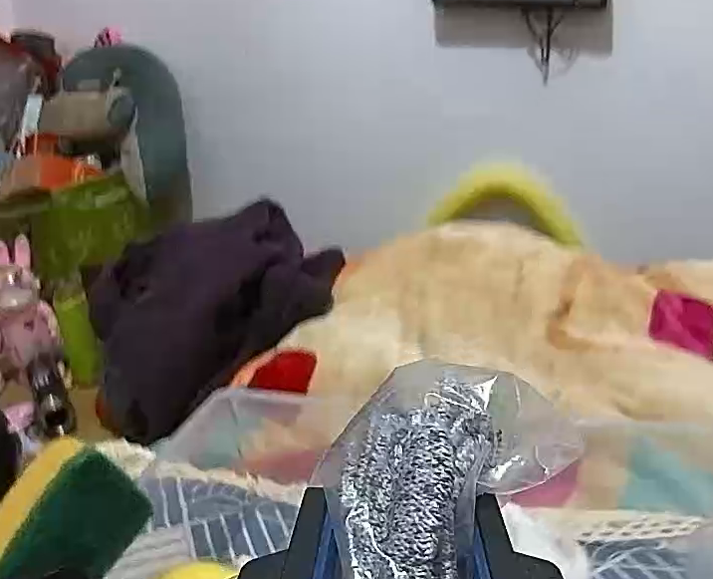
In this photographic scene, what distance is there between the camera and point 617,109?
1.30 meters

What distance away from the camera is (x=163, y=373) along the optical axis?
27.26 inches

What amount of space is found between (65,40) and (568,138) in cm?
158.1

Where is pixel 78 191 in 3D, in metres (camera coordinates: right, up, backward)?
(-0.709, 0.263, -1.451)

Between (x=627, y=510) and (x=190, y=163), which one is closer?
(x=627, y=510)

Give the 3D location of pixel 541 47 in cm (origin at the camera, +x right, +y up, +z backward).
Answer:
(41.6, 57.1, -130.9)

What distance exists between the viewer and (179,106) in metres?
1.64

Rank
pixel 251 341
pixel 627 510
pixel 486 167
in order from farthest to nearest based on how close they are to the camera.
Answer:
pixel 486 167 > pixel 251 341 > pixel 627 510

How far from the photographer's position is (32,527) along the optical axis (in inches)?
5.87

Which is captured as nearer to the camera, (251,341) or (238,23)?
(251,341)

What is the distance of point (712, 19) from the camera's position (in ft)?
3.68

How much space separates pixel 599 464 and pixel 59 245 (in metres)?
1.47

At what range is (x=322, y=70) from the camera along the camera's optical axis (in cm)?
152.7

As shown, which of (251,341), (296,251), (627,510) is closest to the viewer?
(627,510)

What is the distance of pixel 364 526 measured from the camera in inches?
4.22

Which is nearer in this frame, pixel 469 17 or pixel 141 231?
pixel 469 17

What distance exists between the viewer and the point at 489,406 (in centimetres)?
12.7

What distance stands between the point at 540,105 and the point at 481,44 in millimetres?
200

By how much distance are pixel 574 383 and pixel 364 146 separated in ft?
3.67

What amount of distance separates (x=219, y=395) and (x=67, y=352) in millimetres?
824

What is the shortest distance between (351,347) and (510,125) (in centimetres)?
94.4

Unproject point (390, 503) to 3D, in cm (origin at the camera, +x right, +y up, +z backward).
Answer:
(0.6, -4.0, -11.0)

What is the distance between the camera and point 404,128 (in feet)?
4.96
